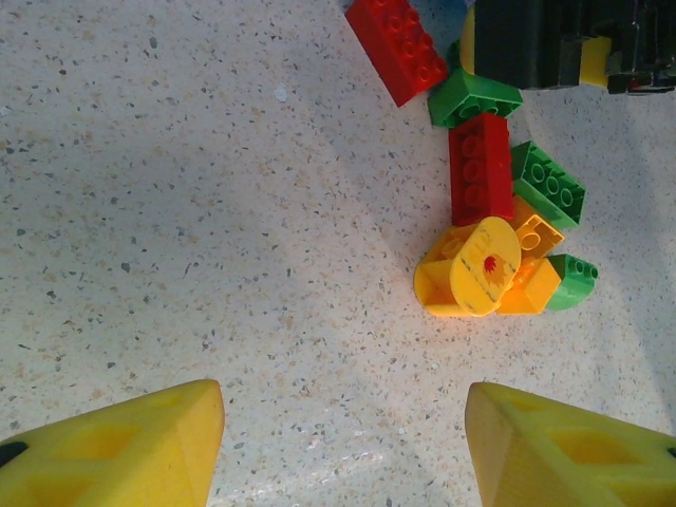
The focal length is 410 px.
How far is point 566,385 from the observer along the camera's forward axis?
0.293m

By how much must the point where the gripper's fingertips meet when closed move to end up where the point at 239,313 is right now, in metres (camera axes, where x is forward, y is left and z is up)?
(0.099, 0.047, 0.006)

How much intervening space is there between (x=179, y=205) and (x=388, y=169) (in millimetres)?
120

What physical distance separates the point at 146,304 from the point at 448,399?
17.4 centimetres

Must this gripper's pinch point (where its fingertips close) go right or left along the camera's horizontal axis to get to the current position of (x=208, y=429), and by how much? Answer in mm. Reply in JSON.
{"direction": "left", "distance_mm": 28}

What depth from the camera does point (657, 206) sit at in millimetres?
388

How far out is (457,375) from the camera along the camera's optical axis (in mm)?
247

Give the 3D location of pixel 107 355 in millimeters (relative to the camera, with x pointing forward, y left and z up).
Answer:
(165, 93, -41)

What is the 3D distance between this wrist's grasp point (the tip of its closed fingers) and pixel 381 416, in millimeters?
139

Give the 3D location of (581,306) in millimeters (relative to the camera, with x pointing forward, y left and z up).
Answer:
(313, -187, -41)

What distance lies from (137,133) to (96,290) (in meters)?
0.071

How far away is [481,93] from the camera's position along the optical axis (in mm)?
240

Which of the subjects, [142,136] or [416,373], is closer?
[142,136]

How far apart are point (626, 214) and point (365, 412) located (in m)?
0.305

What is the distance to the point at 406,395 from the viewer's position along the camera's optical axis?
0.228 metres

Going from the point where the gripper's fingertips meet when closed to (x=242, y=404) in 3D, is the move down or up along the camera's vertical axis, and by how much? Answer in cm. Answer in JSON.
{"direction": "down", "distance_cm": 3.5}

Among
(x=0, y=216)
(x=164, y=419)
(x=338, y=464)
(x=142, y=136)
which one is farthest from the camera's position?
(x=338, y=464)

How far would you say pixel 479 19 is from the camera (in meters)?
0.209

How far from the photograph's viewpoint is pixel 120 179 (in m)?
0.176

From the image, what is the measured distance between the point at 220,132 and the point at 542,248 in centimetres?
21.0

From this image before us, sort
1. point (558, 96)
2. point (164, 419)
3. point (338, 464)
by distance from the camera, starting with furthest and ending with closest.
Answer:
point (558, 96)
point (338, 464)
point (164, 419)

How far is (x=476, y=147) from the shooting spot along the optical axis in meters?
0.249

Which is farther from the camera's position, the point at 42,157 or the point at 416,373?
the point at 416,373

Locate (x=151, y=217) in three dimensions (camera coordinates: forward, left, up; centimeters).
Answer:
(17.9, 8.2, 1.6)

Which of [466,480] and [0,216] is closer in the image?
[0,216]

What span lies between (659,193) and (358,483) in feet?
1.291

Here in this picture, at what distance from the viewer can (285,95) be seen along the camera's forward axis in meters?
0.218
